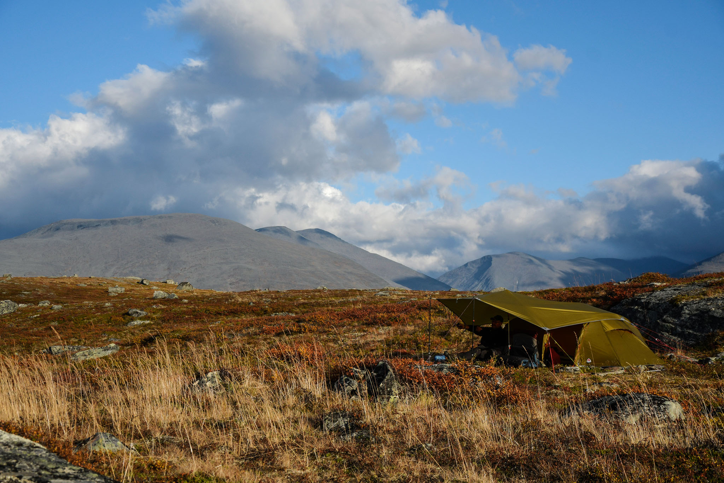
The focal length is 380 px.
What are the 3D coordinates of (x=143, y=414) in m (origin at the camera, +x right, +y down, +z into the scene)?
(-4.56, 3.59, 7.96)

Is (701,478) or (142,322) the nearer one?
(701,478)

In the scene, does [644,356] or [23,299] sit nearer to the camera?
[644,356]

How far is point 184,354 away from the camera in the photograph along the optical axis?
17625 millimetres

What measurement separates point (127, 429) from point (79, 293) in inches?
2233

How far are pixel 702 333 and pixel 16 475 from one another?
820 inches

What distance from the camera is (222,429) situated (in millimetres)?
7297

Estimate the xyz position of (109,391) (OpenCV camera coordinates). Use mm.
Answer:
(-6433, 3803, 9719)

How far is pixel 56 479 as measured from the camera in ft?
11.5

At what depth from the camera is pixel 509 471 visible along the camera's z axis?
5664mm

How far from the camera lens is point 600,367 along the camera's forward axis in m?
13.8

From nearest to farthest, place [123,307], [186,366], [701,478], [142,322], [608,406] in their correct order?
[701,478]
[608,406]
[186,366]
[142,322]
[123,307]

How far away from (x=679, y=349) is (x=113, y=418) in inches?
763

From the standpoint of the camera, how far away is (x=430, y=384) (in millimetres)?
10000

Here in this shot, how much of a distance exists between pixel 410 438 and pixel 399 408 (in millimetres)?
1758

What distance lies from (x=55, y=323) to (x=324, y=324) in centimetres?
2297

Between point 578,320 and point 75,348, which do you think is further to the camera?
point 75,348

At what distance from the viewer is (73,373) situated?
567 inches

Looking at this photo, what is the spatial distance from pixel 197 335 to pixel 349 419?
17466mm

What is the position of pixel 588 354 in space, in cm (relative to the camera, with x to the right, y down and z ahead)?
(846, 422, 1425)

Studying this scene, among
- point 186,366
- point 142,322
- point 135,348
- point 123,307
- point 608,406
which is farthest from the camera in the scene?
point 123,307

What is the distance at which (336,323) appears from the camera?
24.5 metres

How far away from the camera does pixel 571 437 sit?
21.7 ft
